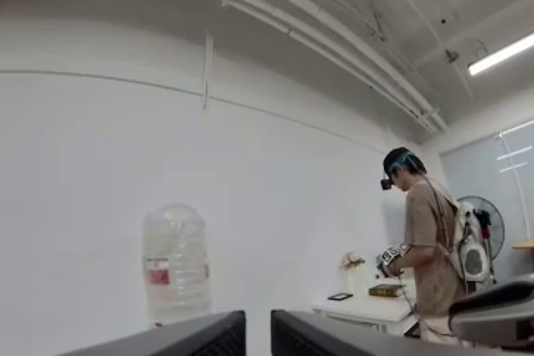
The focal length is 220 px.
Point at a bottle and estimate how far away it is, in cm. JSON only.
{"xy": [178, 265], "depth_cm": 76.2}
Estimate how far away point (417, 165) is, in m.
1.088
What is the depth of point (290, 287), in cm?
129.0
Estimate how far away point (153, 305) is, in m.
0.732
